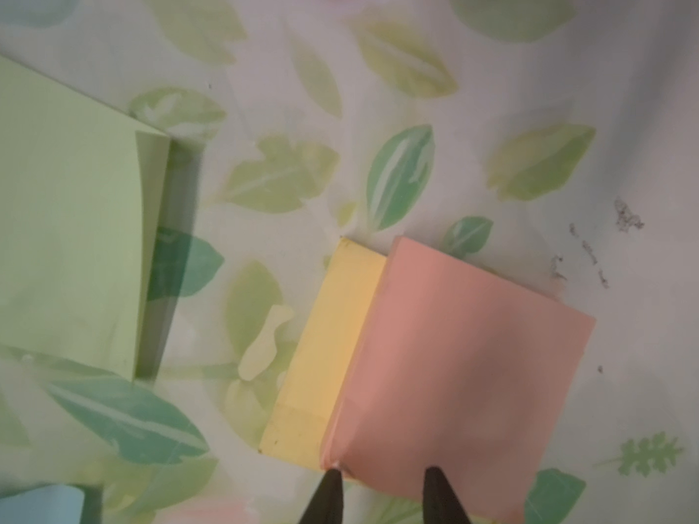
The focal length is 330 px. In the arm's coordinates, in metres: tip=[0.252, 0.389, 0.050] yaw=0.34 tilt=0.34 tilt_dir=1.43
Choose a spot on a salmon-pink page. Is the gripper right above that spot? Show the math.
Salmon-pink page: at (468, 350)
Going straight down, the gripper lands at: (380, 458)
Offset right in the image ~ 0.030 m
Offset up in the image ~ 0.030 m
Image right, in the arm's axes = (cos(yaw), sin(yaw)) = (cos(0.34), sin(0.34)) = (0.943, 0.333)
Image up, in the arm's axes = (-sin(yaw), cos(yaw)) = (-0.333, 0.943)
Move = offset right * image right + offset up * image up = 0.030 * (0.943, 0.333) + 0.030 * (-0.333, 0.943) = (0.018, 0.038) m
Target = tip + move = (0.252, 0.389) + (0.018, 0.038) = (0.270, 0.427) m
Length of the move = sqrt(0.018**2 + 0.038**2) = 0.042 m
Lined up (within 0.02 m)? 0.042 >= 0.02, so no
